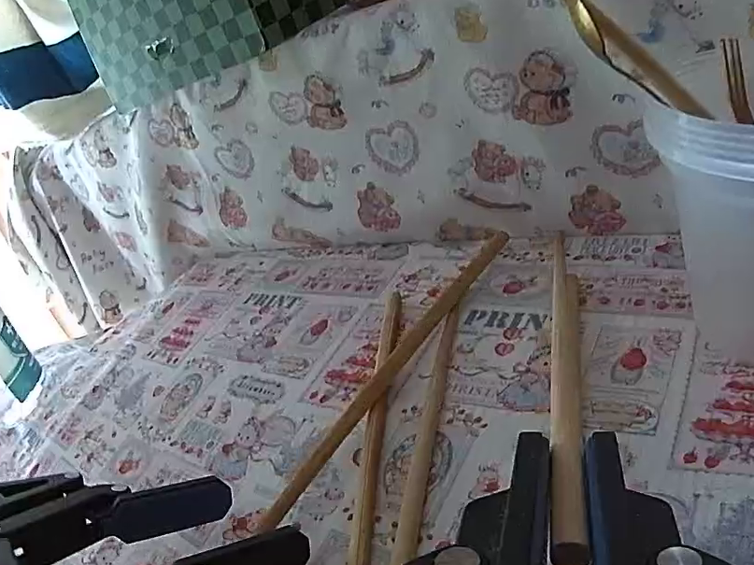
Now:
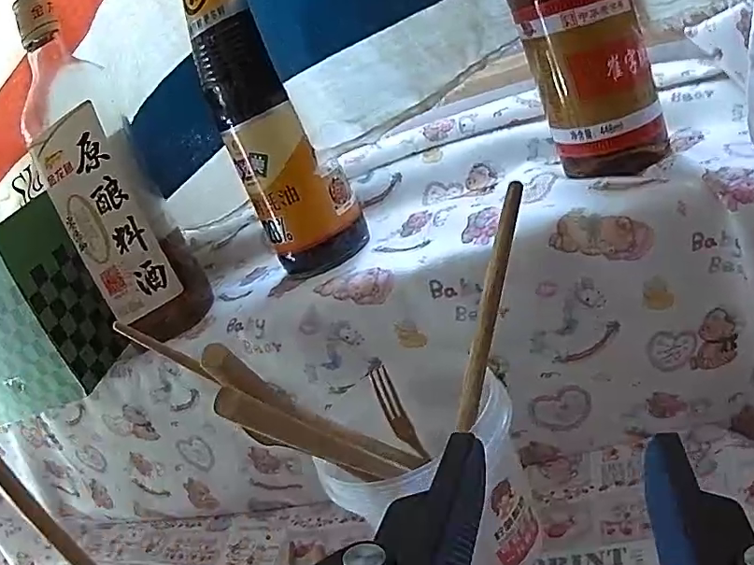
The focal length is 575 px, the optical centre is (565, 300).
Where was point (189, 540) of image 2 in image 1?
[341, 268]
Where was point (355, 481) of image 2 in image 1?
[745, 128]
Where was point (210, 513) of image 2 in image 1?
[380, 238]
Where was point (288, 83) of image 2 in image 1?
out of view
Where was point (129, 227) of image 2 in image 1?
out of view
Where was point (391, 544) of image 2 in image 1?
on the gripper
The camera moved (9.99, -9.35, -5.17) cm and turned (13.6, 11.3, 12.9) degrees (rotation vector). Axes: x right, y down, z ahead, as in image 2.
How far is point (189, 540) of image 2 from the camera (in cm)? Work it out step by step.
Same point in image 1: (341, 268)
Lens distortion: too large to triangulate
Depth by eye ≈ 35.4 cm
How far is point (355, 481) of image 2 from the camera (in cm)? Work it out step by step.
Same point in image 1: (745, 128)
Lens distortion: too large to triangulate
Depth by eye ≈ 22.1 cm
